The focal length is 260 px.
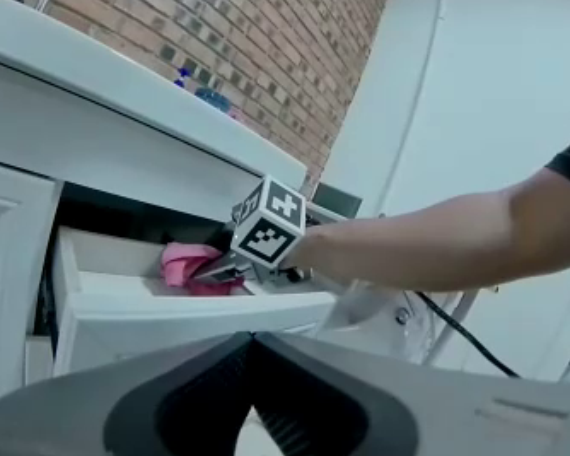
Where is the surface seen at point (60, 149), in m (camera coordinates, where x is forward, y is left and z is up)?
(0.197, 0.231, 0.078)

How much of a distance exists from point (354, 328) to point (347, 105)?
1.185 metres

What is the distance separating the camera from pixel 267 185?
312mm

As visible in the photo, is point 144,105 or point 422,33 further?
point 422,33

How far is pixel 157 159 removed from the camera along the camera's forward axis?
0.931ft

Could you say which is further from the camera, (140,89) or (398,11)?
(398,11)

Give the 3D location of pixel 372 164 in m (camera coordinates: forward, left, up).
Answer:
(1.274, -0.451, 0.312)

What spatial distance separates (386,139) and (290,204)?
3.748ft

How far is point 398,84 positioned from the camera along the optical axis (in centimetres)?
124.3

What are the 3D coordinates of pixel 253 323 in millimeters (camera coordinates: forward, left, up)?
(207, 24, -79)

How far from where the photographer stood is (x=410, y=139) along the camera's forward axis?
118.5 centimetres

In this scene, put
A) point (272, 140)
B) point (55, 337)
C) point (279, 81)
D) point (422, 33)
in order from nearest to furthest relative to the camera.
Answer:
1. point (55, 337)
2. point (279, 81)
3. point (272, 140)
4. point (422, 33)

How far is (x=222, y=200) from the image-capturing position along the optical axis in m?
0.387

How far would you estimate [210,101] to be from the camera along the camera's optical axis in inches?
16.61

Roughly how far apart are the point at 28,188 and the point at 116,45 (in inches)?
22.28

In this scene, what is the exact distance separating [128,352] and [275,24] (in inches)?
43.34

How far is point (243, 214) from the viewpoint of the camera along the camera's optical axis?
0.320 m

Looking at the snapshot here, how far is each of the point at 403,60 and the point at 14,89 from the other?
165.1 centimetres

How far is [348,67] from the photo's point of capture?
124.4cm

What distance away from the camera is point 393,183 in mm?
1205

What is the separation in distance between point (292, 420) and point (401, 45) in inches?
69.09

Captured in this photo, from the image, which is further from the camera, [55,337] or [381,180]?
[381,180]

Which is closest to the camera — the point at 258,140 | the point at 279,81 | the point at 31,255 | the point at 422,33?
the point at 31,255
